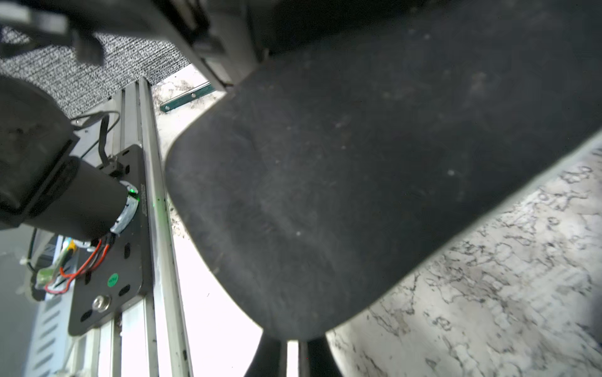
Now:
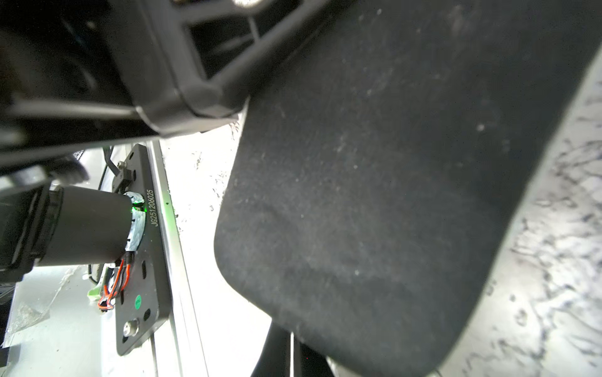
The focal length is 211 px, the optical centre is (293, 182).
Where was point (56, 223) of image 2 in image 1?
[71, 186]
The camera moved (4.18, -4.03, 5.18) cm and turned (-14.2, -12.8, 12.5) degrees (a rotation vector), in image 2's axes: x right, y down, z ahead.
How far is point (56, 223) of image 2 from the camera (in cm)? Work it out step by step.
Same point in image 1: (71, 186)
Lens distortion: small
With the camera's turn undone = (71, 186) rotated by (14.2, 12.8, -12.5) degrees = (152, 173)
Parallax in x = 152 - 56 = 96 px
Pixels from centre = 152 - 293 = -141 px
Depth = (focal length × move right - pixels from centre × move ahead) / parallax = (211 × 4.18 - (-141) × 5.18) / 96 = (881.98 - (-730.38)) / 96 = 1612.36 / 96 = 16.8 cm
